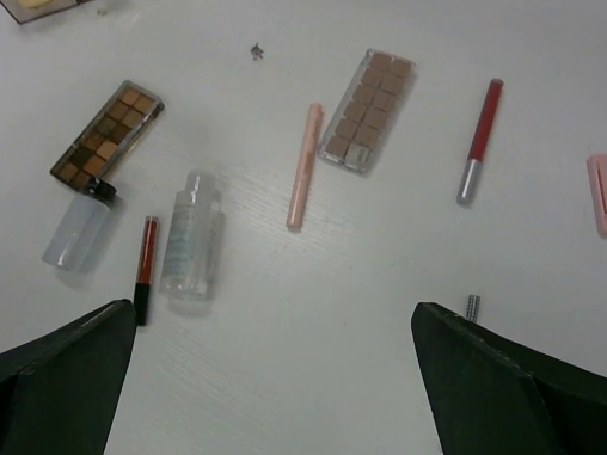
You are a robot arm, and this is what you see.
Prompt: Need depth of pixel (514, 345) from the camera.
Response: Close to 4.1 inches.

Prompt: Find the pink pencil and give the pixel. If it isn't there, say 'can't see it'.
Response: (304, 166)

Prompt: Give a pixel on a red pencil, and its distance along the optical axis in inches. If it isn't there, say 'can't see it'.
Response: (479, 140), 17.6 inches

Prompt: At which pixel can you see a tan palette, and how far away, in inches? If it isn't there, say 'can't see it'.
Response: (371, 110), 18.2 inches

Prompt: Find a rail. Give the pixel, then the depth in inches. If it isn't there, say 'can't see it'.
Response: can't see it

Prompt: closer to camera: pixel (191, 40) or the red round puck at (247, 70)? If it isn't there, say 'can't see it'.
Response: can't see it

